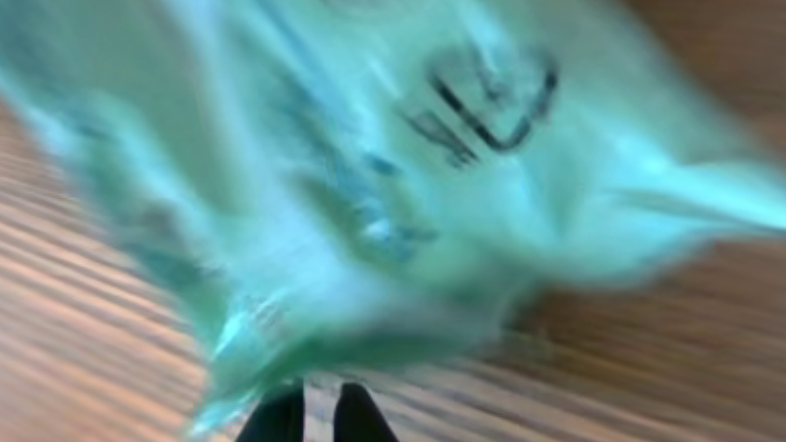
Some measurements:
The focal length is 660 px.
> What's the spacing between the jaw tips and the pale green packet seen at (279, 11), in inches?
I'd put it at 2.2 inches.
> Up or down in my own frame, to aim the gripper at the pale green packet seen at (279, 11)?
Move the gripper up.
